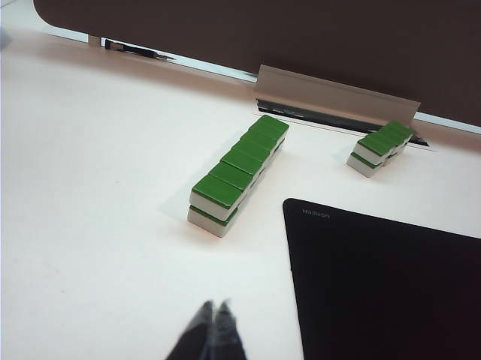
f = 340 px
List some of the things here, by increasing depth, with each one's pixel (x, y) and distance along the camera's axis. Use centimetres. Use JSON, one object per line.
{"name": "black mouse pad", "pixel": [367, 287], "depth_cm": 35.1}
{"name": "dark brown panel", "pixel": [429, 55], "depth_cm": 71.3}

